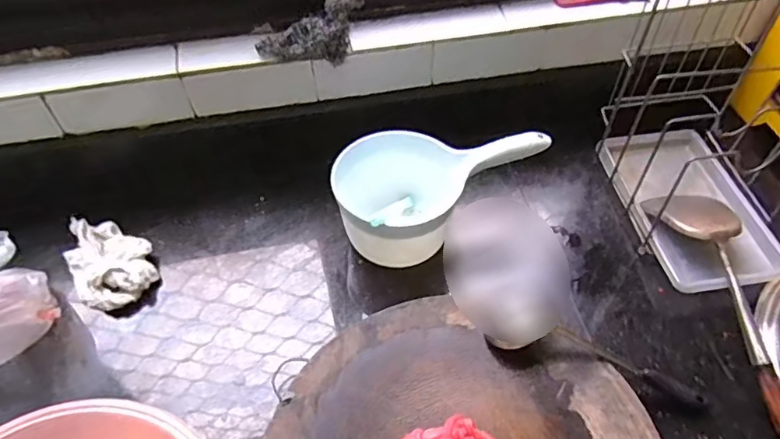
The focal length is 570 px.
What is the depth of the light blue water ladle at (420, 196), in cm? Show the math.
Edge pixels: (344, 149), (547, 149)
Real size ≈ 24.5 cm
Apparent size = 547 - 344 = 203 px
Distance = focal length · real size / apparent size = 570 · 24.5 / 203 = 68.8 cm
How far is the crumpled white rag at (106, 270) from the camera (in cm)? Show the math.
Edge pixels: (68, 269), (158, 269)
Real size ≈ 10.7 cm
Apparent size = 158 - 68 = 90 px
Distance = focal length · real size / apparent size = 570 · 10.7 / 90 = 67.8 cm
